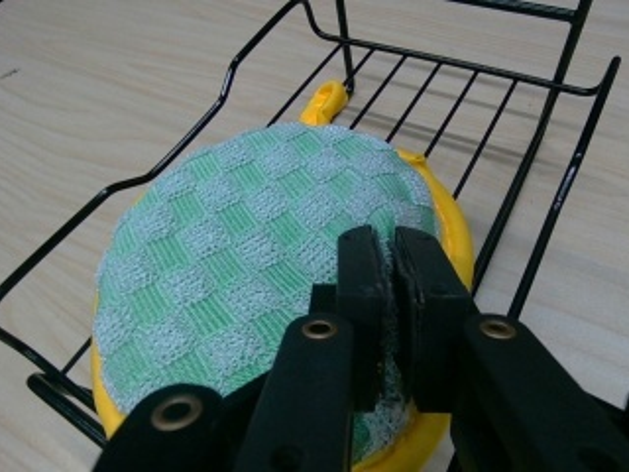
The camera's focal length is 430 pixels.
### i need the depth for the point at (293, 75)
About 0.265 meters.

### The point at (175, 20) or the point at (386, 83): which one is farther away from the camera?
The point at (175, 20).

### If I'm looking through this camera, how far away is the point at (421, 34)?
About 0.264 meters.

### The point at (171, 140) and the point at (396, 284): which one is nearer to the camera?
The point at (396, 284).

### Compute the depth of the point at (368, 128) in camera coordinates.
About 0.228 meters.

